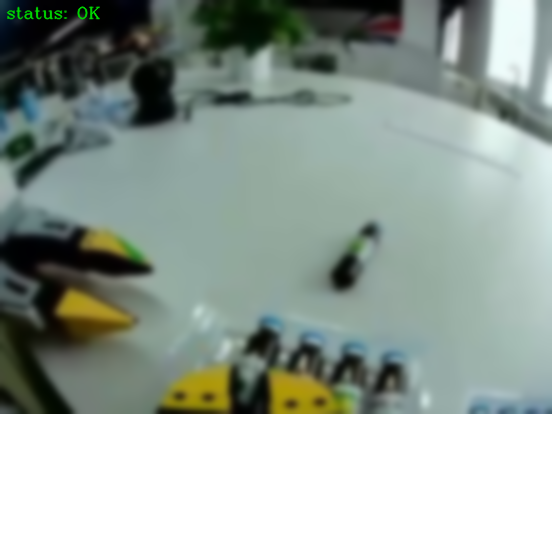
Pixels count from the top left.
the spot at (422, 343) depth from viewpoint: 14.9 cm
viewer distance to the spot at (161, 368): 13.6 cm
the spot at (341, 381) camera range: 11.6 cm
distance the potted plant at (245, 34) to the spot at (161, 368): 83.5 cm
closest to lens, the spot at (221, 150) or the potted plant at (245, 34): the spot at (221, 150)
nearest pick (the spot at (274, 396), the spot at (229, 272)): the spot at (274, 396)
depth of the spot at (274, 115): 52.6 cm
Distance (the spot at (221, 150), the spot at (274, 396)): 35.0 cm
